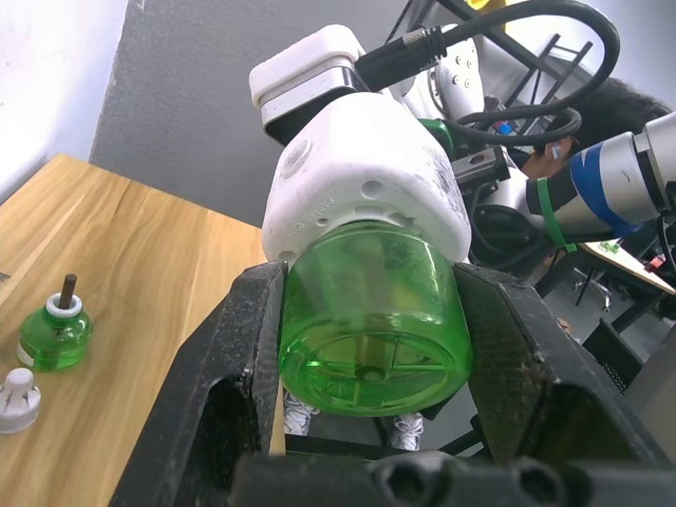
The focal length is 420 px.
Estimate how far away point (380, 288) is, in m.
0.09
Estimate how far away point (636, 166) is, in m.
0.28
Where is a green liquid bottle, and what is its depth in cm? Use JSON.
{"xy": [373, 316], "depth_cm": 8.1}
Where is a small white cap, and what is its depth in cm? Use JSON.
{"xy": [17, 399], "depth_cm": 19.1}
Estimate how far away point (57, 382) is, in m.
0.23
